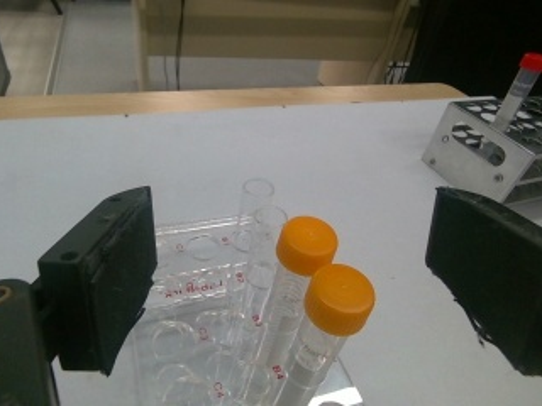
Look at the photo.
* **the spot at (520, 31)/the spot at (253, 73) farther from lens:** The spot at (253, 73)
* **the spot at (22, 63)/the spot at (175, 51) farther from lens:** The spot at (22, 63)
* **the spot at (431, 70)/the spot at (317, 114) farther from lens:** The spot at (431, 70)
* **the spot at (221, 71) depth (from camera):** 2.35m
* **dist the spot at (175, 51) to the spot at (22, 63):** 1.18m
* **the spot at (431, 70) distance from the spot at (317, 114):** 1.21m
